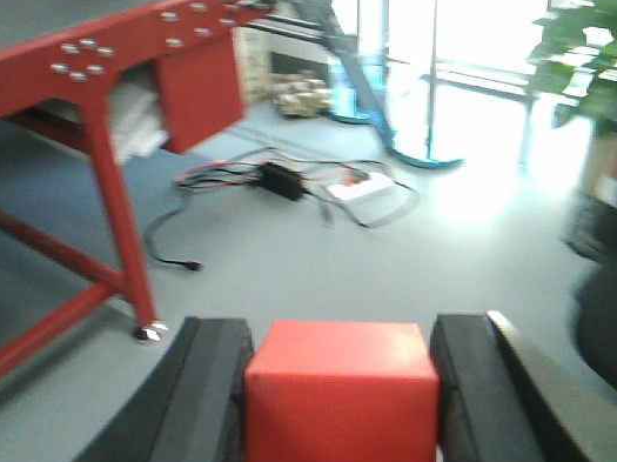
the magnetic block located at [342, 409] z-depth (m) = 0.09
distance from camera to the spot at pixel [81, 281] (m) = 1.69
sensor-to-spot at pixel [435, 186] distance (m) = 2.06
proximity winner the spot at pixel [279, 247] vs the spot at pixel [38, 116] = spot at pixel [38, 116]
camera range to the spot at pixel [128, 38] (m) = 1.15
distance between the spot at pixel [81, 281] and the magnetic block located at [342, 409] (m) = 1.73
